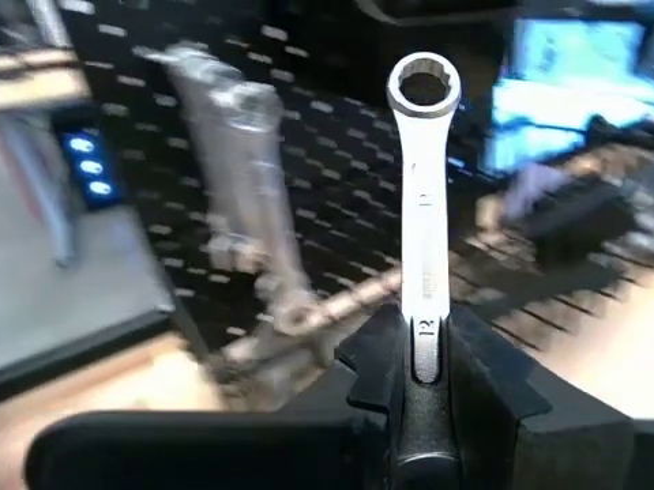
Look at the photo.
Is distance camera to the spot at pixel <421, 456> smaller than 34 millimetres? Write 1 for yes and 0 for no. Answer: 0
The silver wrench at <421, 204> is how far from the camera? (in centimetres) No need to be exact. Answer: 10 centimetres.
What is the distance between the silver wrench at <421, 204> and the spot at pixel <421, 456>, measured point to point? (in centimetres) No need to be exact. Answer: 5 centimetres.
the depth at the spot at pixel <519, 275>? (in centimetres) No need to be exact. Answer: 32 centimetres.
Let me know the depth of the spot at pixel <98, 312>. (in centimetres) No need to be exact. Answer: 171 centimetres.
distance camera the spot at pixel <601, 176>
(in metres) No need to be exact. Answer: 0.32 metres.
